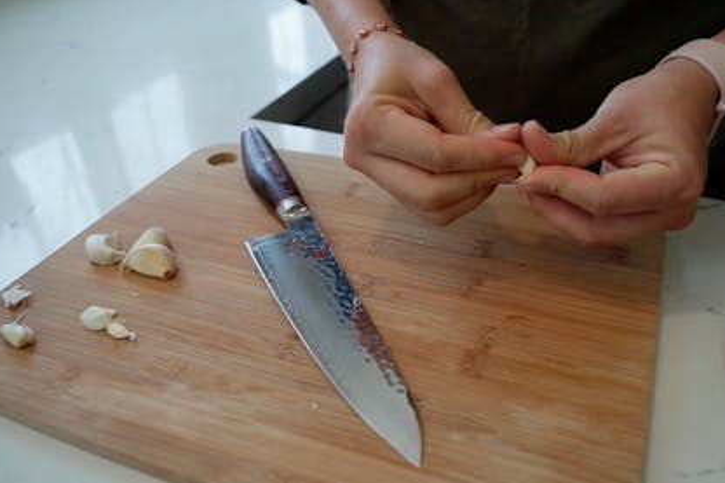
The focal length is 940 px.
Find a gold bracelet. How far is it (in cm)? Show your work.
Pixel: (365, 35)
Endpoints: (347, 63), (392, 25)
Size in pixels = √((392 − 347)² + (63 − 25)²) = 59 px
Actual size ≈ 4.8 cm
Distance from the camera = focal length × actual size ÷ size in pixels = 940 × 4.8 ÷ 59 = 76.5 cm
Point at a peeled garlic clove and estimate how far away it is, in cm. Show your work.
Pixel: (152, 260)
Endpoints: (126, 257), (176, 265)
Size in pixels = √((176 − 126)² + (265 − 257)²) = 51 px
Actual size ≈ 3.9 cm
Distance from the camera = focal length × actual size ÷ size in pixels = 940 × 3.9 ÷ 51 = 71.9 cm
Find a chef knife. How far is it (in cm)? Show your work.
Pixel: (326, 306)
Endpoints: (243, 135), (413, 462)
Size in pixels = √((413 − 243)² + (462 − 135)²) = 369 px
Actual size ≈ 26.5 cm
Distance from the camera = focal length × actual size ÷ size in pixels = 940 × 26.5 ÷ 369 = 67.5 cm
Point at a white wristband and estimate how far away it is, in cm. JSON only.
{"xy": [720, 72], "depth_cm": 68.3}
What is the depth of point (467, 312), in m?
0.684
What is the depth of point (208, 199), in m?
0.800
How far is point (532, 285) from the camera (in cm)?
70.7
